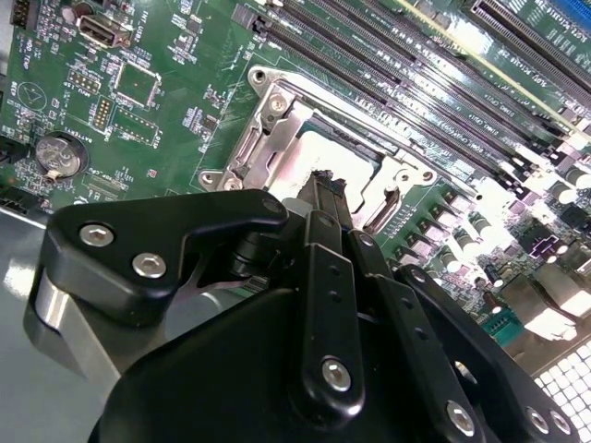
Find the depth of the cpu at (x=309, y=149). Report lengths in millimetres. No need to be exact.
Answer: Approximately 166 millimetres.
Checking: how far is the spot at (x=541, y=23) from my camera right now? Report lengths in millimetres. No need to be exact.
Answer: Approximately 146 millimetres.
From where this photo was taken, how far away is the spot at (x=148, y=45)? Report lengths in millimetres. No need to be exact.
Answer: Approximately 152 millimetres.
